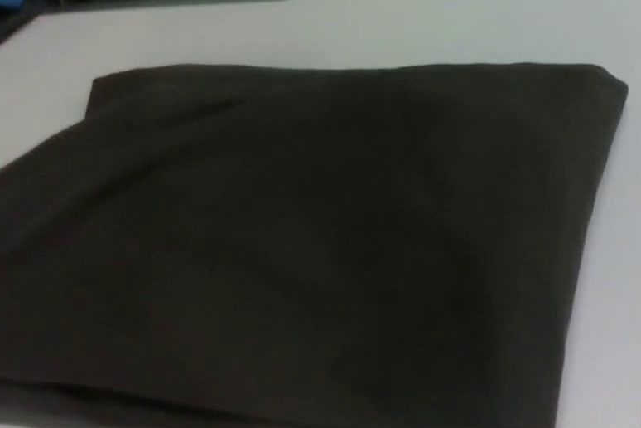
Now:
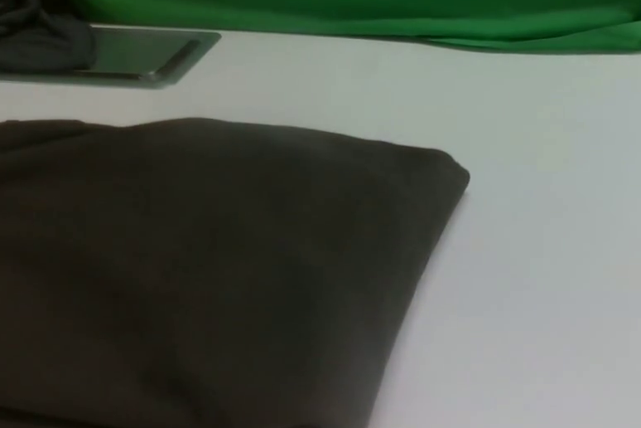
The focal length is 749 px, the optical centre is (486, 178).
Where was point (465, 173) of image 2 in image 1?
[622, 87]
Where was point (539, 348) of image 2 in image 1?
out of view
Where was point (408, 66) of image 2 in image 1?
out of view
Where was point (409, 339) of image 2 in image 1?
[584, 307]
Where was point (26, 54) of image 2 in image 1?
out of view
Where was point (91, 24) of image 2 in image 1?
out of view
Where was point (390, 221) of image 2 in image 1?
[548, 171]
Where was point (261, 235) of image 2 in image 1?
[417, 206]
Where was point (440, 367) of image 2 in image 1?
[622, 342]
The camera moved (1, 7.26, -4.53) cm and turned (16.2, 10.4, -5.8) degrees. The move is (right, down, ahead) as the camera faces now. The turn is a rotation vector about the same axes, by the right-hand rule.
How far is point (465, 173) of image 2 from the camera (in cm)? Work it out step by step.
In image 1: (622, 87)
Lens distortion: small
Without the rotation = (622, 87) rotated by (-16.2, -10.4, 5.8) degrees = (482, 308)
Parallax in y = 308 - 173 = 135 px
Pixels from centre = 308 - 178 = 130 px
Depth = (focal length · move down - pixels from centre · move ahead) / parallax = (749 · 7.26 - 130 · (-4.53)) / 135 = (5437.74 - (-588.9)) / 135 = 6026.64 / 135 = 44.6 cm
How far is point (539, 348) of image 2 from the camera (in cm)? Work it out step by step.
In image 1: out of view, so can't triangulate
Estimated depth ≈ 34.0 cm
